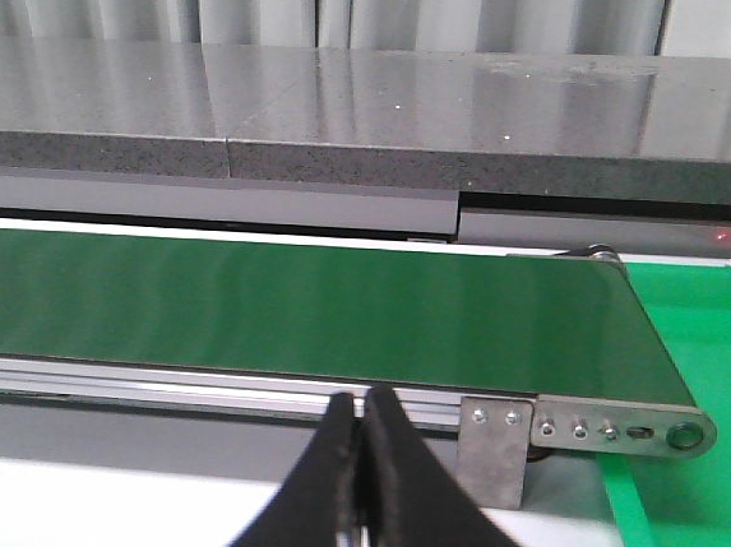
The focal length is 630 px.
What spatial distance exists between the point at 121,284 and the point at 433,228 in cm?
32.0

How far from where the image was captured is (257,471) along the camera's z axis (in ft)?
1.148

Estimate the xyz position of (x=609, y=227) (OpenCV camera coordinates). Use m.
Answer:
(0.229, -0.043, 0.597)

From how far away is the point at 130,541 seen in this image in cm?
30.8

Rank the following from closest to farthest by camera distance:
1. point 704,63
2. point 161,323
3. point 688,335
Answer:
point 161,323 → point 688,335 → point 704,63

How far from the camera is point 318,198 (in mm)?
614

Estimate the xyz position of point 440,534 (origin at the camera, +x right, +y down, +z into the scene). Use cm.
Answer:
(0.8, 2.9, 7.0)

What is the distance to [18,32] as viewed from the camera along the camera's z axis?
1.251m

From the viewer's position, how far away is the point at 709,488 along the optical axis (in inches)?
13.38

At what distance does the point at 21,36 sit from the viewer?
1.185 m

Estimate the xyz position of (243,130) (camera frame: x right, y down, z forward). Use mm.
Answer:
(-120, -140, 611)

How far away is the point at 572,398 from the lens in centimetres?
29.7

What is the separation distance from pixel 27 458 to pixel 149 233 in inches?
11.74

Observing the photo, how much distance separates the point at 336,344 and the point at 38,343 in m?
0.156

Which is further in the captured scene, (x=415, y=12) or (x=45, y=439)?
(x=415, y=12)

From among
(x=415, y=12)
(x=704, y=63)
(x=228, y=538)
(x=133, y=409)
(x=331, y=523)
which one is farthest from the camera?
(x=415, y=12)

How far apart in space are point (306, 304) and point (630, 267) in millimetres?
279

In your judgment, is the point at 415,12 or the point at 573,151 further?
the point at 415,12

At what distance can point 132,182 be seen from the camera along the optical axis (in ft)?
2.055

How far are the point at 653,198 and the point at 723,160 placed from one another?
62mm

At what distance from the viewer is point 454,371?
0.316m

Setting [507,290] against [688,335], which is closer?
[507,290]

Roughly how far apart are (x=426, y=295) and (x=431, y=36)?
924mm
